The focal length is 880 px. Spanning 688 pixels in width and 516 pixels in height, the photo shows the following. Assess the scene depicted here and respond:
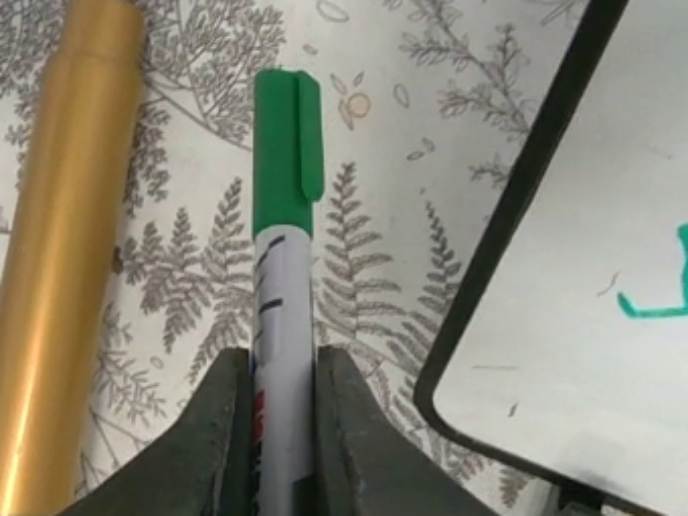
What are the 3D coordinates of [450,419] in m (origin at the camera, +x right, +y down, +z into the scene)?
(0.030, 0.047, 0.254)

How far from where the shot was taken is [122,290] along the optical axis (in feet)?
0.956

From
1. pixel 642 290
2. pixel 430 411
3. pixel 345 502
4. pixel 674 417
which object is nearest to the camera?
pixel 345 502

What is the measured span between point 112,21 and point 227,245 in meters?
0.080

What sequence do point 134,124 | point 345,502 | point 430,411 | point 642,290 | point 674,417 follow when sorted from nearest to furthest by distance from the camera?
point 345,502 < point 642,290 < point 674,417 < point 430,411 < point 134,124

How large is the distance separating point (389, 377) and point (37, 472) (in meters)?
0.114

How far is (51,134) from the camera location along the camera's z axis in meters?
0.263

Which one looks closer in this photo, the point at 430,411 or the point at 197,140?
the point at 430,411

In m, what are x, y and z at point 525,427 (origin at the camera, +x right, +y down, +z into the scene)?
(0.050, 0.047, 0.246)

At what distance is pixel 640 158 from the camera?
0.172 metres

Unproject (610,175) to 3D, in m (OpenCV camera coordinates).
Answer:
(0.052, -0.016, 0.177)

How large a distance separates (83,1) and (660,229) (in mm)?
183

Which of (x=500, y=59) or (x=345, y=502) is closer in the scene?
(x=345, y=502)

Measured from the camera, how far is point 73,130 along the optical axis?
26.1 centimetres

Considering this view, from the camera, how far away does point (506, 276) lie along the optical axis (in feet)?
0.677

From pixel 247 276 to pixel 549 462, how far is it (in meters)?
0.110

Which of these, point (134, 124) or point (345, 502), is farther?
point (134, 124)

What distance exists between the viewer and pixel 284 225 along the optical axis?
150mm

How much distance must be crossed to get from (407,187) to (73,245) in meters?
0.106

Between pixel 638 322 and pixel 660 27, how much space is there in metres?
0.076

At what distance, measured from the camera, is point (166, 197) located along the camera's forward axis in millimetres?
290

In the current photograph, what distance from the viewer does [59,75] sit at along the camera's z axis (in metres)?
0.264

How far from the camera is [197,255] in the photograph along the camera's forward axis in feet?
0.949
